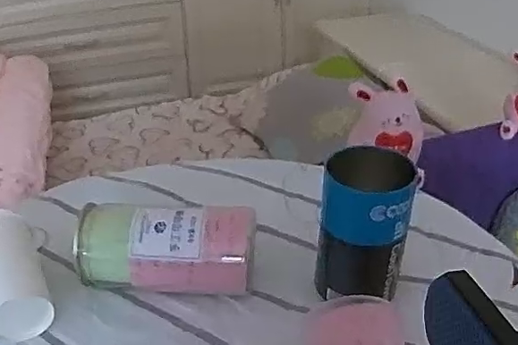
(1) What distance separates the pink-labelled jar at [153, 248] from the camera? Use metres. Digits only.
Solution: 0.387
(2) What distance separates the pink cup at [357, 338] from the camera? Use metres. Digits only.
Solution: 0.291
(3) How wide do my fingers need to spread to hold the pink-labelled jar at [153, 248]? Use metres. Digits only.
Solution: 0.063
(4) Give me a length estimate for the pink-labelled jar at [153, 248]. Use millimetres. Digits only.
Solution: 131
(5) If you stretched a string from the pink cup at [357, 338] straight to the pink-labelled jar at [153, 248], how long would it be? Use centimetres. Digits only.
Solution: 15.9
